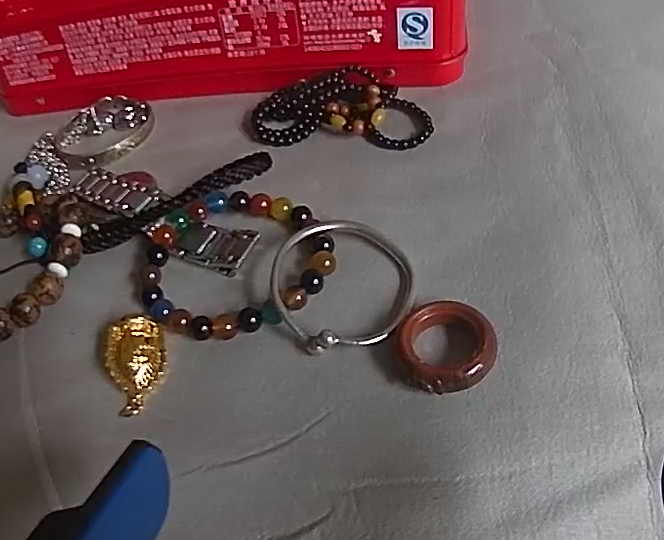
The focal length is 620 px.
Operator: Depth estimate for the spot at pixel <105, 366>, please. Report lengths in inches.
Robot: Approximately 7.3 in.
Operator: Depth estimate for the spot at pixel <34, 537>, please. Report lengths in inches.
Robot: Approximately 3.0 in.
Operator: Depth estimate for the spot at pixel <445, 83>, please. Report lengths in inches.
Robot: Approximately 10.4 in.
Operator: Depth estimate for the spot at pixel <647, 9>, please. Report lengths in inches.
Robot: Approximately 12.1 in.
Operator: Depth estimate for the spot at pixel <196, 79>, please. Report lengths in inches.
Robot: Approximately 10.8 in.
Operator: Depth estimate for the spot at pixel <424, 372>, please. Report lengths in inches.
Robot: Approximately 6.5 in.
